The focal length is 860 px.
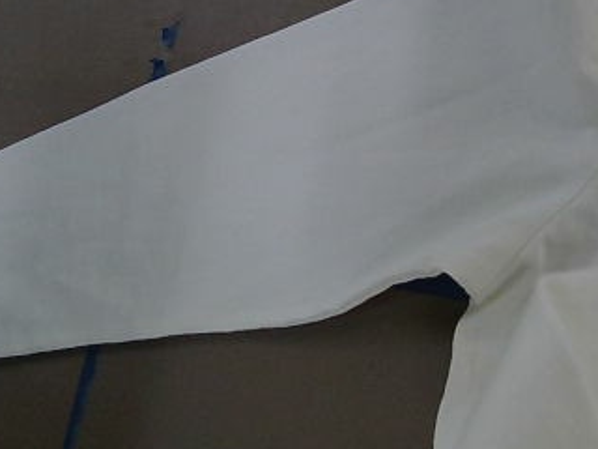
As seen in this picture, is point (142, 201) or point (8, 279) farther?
point (8, 279)

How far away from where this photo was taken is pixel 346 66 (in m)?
0.391

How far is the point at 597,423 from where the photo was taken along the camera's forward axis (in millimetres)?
225

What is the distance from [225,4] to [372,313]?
185 millimetres

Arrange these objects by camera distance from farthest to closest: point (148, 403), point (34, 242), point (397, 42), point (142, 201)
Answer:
point (34, 242) → point (142, 201) → point (148, 403) → point (397, 42)

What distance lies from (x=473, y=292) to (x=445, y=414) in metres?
0.047

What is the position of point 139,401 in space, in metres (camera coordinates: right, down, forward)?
(-0.077, 0.085, 0.417)

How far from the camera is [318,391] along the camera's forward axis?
36.2cm

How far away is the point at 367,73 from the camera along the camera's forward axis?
0.384m

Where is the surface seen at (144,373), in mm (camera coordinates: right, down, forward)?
(-75, 72, 418)

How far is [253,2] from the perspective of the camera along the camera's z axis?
432 millimetres

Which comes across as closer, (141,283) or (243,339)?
(243,339)

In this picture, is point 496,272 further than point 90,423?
No

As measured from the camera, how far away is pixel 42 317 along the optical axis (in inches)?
18.39

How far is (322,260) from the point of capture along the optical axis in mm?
374

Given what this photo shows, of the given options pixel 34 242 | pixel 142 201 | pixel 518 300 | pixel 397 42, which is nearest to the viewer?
pixel 518 300

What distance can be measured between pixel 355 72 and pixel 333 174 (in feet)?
0.158

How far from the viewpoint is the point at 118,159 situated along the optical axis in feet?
1.508

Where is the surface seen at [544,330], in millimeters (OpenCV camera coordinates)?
(66, 28, 232)

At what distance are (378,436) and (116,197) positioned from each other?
7.71 inches

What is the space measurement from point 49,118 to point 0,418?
0.170 metres

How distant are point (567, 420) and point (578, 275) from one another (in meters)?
0.043

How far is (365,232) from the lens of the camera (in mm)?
365
